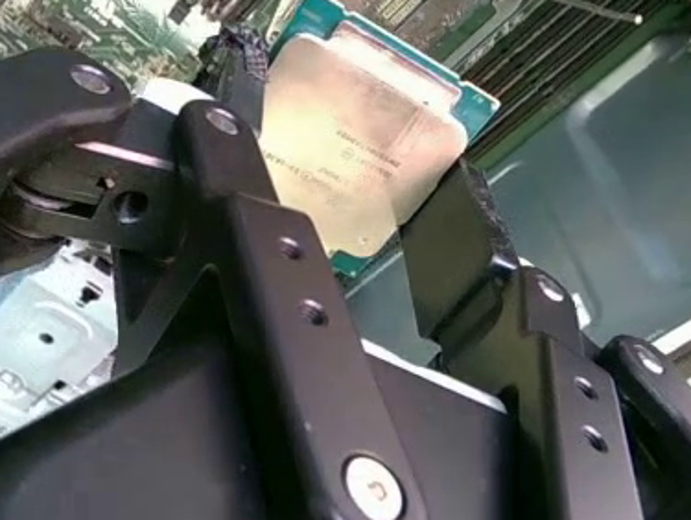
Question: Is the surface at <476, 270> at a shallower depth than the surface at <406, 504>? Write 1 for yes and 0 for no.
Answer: 0

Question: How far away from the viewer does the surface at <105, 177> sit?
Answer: It's 10 cm away.

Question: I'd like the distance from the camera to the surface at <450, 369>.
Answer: It's roughly 13 cm from the lens.

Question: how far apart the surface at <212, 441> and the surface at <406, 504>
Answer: Around 2 cm, point to point.

